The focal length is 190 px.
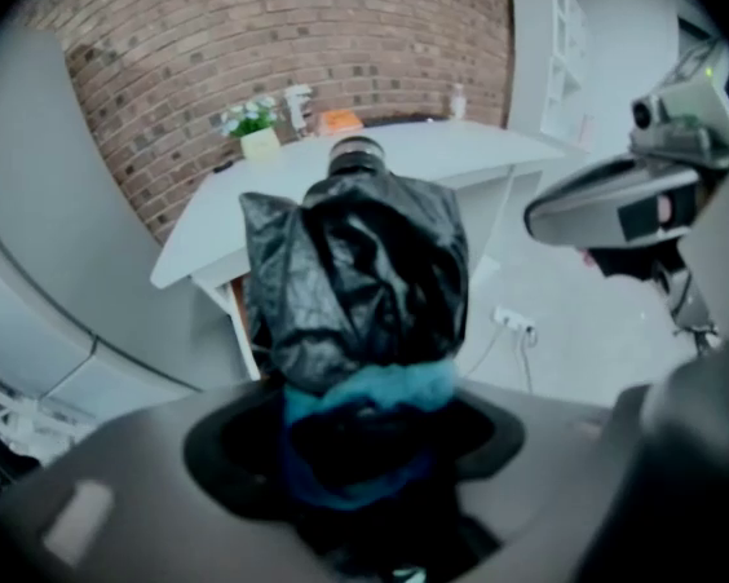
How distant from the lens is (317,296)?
0.234ft

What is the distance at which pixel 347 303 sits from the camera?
7.5 centimetres

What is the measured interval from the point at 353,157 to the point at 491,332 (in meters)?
0.995

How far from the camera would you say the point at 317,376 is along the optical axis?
7.3cm

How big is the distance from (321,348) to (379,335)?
0.91 inches

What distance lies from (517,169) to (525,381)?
32.65 inches

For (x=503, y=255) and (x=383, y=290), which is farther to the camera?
(x=503, y=255)

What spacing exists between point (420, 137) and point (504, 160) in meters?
0.237

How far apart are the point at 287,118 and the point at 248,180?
0.379 m

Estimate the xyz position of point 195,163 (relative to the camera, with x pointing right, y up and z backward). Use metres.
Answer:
(-0.580, 0.435, -0.457)

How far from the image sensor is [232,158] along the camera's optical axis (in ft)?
1.685

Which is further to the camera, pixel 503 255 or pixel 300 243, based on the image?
pixel 503 255

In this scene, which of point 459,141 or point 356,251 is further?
point 459,141

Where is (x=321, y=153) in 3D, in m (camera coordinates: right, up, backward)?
(-0.102, 0.332, -0.397)

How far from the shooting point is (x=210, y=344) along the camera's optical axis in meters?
0.630

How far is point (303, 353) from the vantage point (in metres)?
0.072

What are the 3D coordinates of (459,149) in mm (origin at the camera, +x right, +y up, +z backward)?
(222, 322, -359)

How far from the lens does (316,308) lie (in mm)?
71

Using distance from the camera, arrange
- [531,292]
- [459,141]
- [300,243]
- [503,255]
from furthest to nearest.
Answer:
[503,255], [531,292], [459,141], [300,243]

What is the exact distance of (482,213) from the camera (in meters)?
0.621

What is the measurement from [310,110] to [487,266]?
1171 millimetres

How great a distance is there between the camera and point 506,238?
114.3cm

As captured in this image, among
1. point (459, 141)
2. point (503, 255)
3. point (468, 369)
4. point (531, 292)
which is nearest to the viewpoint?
point (459, 141)
